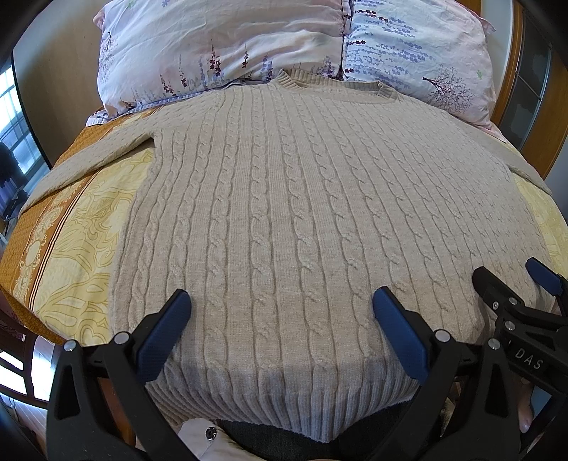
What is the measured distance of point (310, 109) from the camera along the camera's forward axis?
257 mm

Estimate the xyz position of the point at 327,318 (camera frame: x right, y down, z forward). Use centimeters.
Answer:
(2.3, 4.4, 10.4)

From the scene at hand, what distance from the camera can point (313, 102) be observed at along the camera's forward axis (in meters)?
0.272

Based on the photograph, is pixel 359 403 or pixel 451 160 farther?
pixel 451 160

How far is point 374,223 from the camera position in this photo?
13.9 centimetres

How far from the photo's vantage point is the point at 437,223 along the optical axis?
5.46 inches

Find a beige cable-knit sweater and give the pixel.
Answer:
[302, 213]

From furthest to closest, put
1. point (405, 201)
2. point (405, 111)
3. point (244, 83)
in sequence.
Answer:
point (244, 83)
point (405, 111)
point (405, 201)

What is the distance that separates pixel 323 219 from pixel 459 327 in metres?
0.116

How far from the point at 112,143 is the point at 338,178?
335 millimetres

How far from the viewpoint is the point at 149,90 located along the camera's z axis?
0.297 meters

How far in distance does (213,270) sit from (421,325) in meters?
0.110

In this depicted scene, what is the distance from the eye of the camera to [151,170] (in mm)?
177

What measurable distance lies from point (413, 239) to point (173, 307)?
14.9 cm

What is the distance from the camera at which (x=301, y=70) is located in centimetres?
30.9

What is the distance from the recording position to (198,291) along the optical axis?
11.3cm

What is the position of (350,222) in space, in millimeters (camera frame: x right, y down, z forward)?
(44, -6, 139)

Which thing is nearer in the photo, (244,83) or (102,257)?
(102,257)
